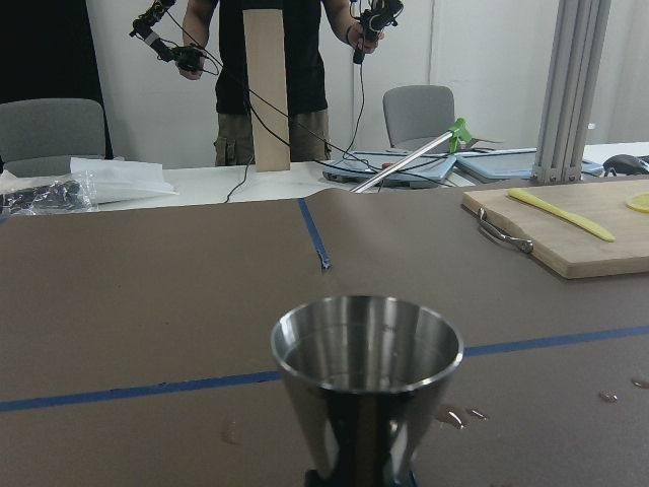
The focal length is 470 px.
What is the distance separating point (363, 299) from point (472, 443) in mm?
118

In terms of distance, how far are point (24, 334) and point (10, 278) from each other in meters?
0.126

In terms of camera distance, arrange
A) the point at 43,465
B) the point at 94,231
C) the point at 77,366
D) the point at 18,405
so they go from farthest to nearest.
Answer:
1. the point at 94,231
2. the point at 77,366
3. the point at 18,405
4. the point at 43,465

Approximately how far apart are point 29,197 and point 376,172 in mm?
713

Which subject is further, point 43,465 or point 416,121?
point 416,121

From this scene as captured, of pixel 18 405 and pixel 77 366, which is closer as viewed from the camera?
pixel 18 405

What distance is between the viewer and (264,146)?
4.075ft

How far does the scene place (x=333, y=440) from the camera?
170mm

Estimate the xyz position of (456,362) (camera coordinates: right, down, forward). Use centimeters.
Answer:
(4.7, 4.2, 17.0)

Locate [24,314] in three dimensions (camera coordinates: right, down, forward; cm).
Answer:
(-25.7, 5.8, 40.2)

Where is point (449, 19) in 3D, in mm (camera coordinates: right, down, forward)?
(648, -1177, 2450)

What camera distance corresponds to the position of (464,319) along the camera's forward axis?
14.89 inches

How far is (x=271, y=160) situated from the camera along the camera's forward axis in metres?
1.258

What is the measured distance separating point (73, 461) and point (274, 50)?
108.3cm

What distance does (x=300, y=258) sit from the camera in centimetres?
49.3

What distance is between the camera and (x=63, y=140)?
206.0cm

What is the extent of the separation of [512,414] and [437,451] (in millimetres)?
57

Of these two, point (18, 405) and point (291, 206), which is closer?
point (18, 405)

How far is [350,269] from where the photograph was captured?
0.467 metres

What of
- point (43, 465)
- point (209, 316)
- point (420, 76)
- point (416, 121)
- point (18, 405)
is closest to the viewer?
point (43, 465)

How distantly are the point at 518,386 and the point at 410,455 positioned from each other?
155 millimetres

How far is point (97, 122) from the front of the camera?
2.069m

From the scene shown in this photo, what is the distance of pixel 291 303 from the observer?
1.337ft
